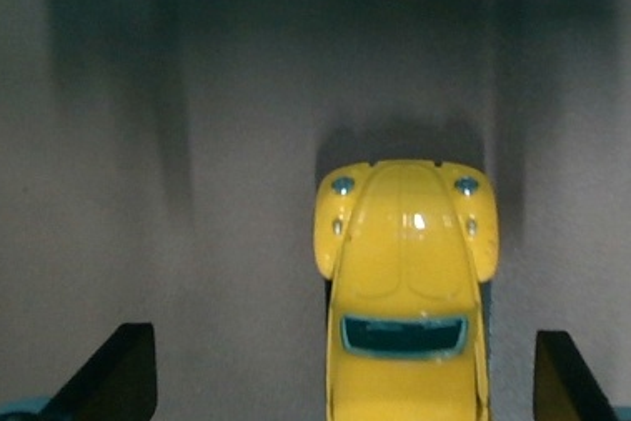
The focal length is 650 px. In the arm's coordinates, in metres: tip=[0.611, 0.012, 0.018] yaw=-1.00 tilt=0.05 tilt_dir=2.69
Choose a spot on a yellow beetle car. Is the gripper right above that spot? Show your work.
Yellow beetle car: pixel (405, 227)
Going straight down, the gripper lands at: (346, 365)
Error right in the picture ≈ 0.016 m
Error up in the picture ≈ 0.037 m
Picture right, in the arm's axes = (cos(yaw), sin(yaw)) = (cos(-1.00), sin(-1.00)) = (0.540, -0.841)
Picture up, in the arm's axes = (-sin(yaw), cos(yaw)) = (0.841, 0.540)
Move = error right × picture right + error up × picture up = 0.016 × (0.540, -0.841) + 0.037 × (0.841, 0.540) = (0.040, 0.007) m
Goal = tip + move = (0.611, 0.012) + (0.040, 0.007) = (0.651, 0.019) m
Distance to move = √(0.040² + 0.007²) = 0.041 m
Lined up (within 0.02 m)? 0.041 ≥ 0.02, so no
